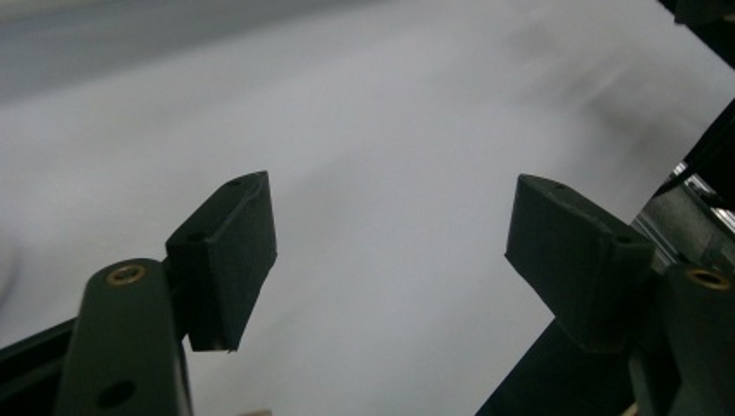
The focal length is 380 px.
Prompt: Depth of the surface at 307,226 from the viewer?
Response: 19.4 cm

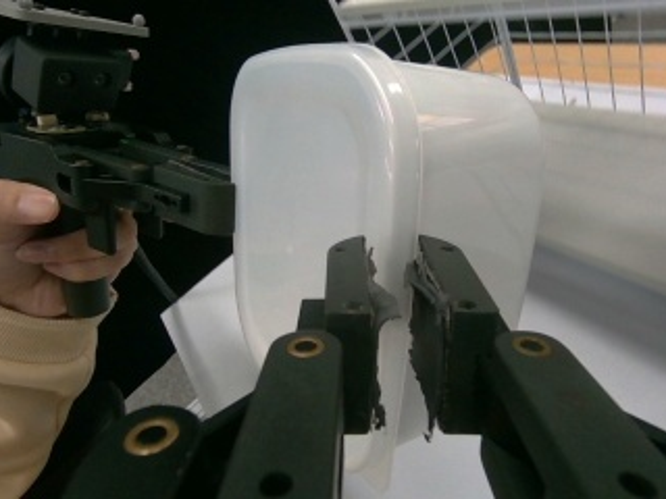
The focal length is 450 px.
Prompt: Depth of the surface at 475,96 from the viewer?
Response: 14.9 cm

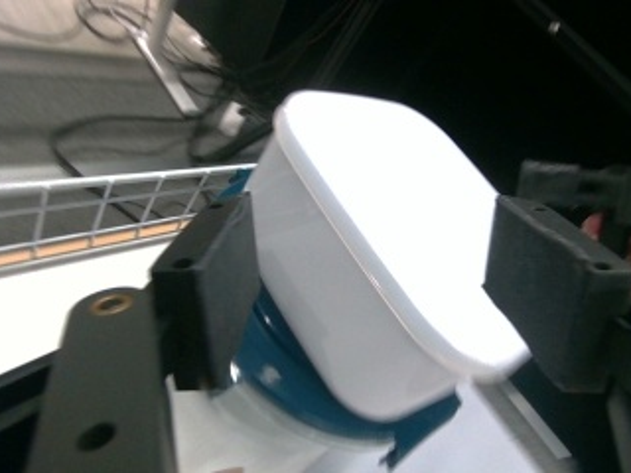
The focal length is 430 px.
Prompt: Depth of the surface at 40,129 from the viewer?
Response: 138.6 cm

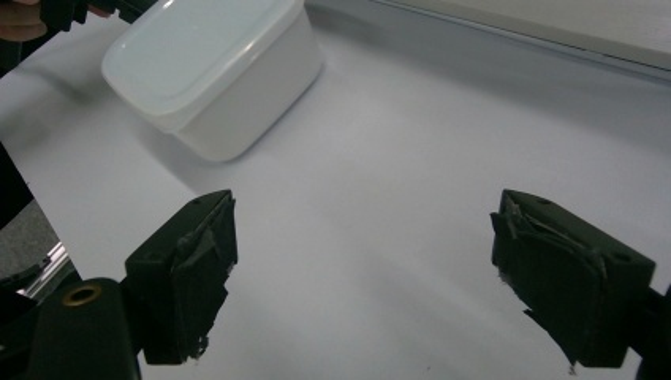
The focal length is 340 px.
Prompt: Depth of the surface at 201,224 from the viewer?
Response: 7.8 cm

